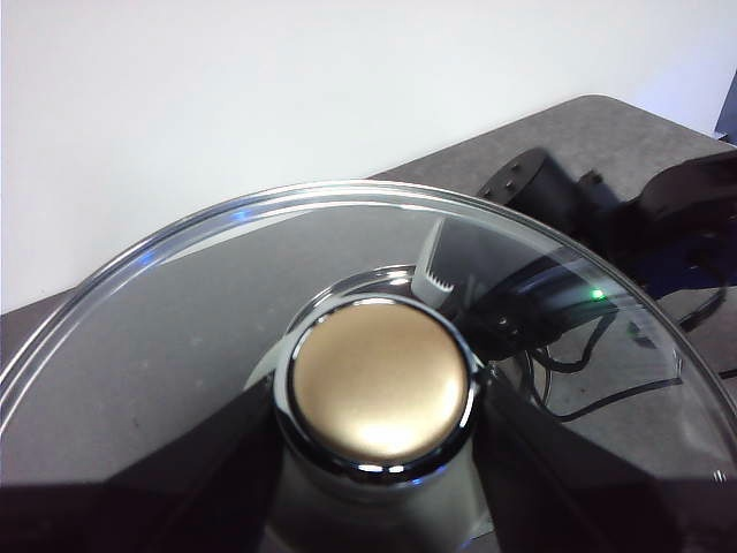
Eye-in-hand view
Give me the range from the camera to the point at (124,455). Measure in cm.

Roughly 16.9cm

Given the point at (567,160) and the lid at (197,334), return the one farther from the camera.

The point at (567,160)

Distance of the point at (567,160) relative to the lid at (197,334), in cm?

Roughly 91.8cm

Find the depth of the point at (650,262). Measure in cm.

Roughly 32.8cm

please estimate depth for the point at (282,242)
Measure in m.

Roughly 0.192m

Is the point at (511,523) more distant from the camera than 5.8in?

No

